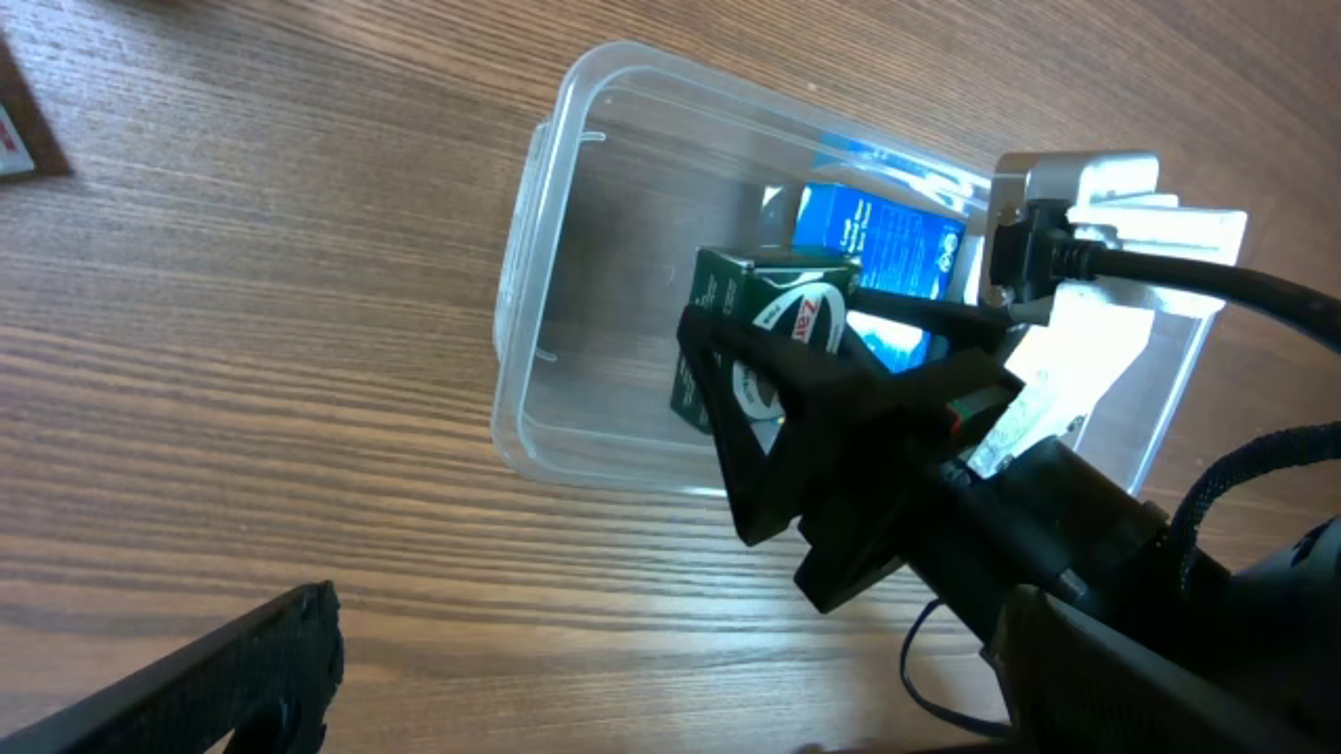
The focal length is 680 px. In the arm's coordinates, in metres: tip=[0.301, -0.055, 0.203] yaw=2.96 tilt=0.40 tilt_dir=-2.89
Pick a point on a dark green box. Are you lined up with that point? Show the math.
Dark green box: at (776, 290)
Going straight down, the gripper lands at: (520, 374)
Offset right in the picture ≈ 0.086 m
Offset up in the picture ≈ 0.022 m
Picture right, in the arm's axes = (cos(yaw), sin(yaw)) = (cos(2.96), sin(2.96)) = (-0.984, 0.181)
Picture up, in the arm's axes = (-sin(yaw), cos(yaw)) = (-0.181, -0.984)
Move = offset right × picture right + offset up × picture up = 0.086 × (-0.984, 0.181) + 0.022 × (-0.181, -0.984) = (-0.089, -0.006) m
Goal = tip + move = (0.301, -0.055) + (-0.089, -0.006) = (0.212, -0.061) m
Length of the move = √((-0.089)² + (-0.006)²) = 0.089 m
Lined up (within 0.02 m)? 0.089 ≥ 0.02, so no
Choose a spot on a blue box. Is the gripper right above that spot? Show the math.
Blue box: at (853, 223)
Going straight down, the gripper lands at: (520, 374)
Offset right in the picture ≈ 0.154 m
Offset up in the picture ≈ 0.041 m
Picture right, in the arm's axes = (cos(yaw), sin(yaw)) = (cos(2.96), sin(2.96)) = (-0.984, 0.181)
Picture up, in the arm's axes = (-sin(yaw), cos(yaw)) = (-0.181, -0.984)
Move = offset right × picture right + offset up × picture up = 0.154 × (-0.984, 0.181) + 0.041 × (-0.181, -0.984) = (-0.159, -0.012) m
Goal = tip + move = (0.301, -0.055) + (-0.159, -0.012) = (0.142, -0.067) m
Length of the move = √((-0.159)² + (-0.012)²) = 0.159 m
Lined up (within 0.02 m)? 0.159 ≥ 0.02, so no
